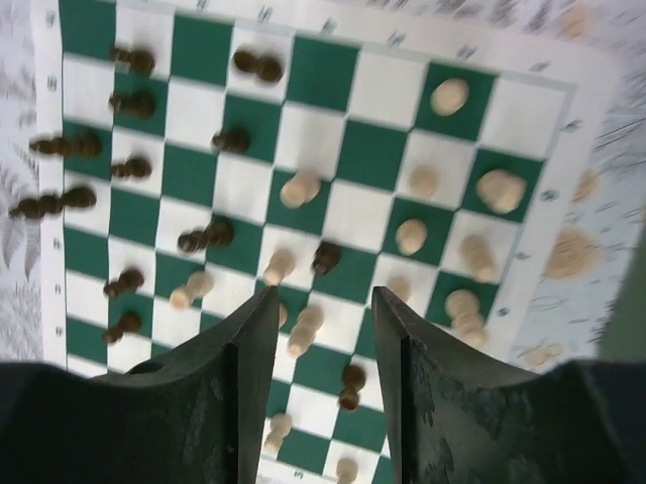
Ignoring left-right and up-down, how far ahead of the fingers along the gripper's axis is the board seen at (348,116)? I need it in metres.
0.119 m.

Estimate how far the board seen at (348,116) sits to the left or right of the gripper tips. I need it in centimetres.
Right: 1.5 cm.

